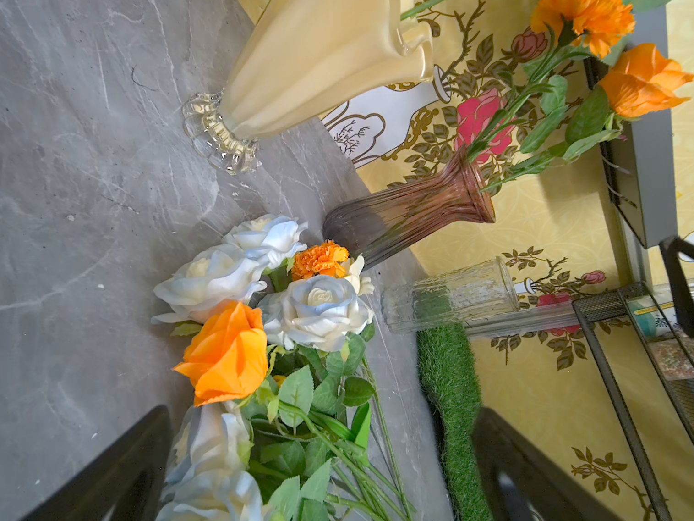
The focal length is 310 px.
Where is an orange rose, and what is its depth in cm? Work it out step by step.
Position in the image: (225, 366)
Endpoints: (206, 321), (249, 394)
Size in the image = √((249 − 206)² + (394 − 321)²) = 85 px
Real size ≈ 5.6 cm
Distance = focal length × real size / size in the image = 310 × 5.6 / 85 = 20.4 cm
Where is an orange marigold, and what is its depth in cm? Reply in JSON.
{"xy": [588, 4], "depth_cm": 24.3}
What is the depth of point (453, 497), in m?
0.524
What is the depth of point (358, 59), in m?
0.226
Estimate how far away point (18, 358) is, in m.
0.179
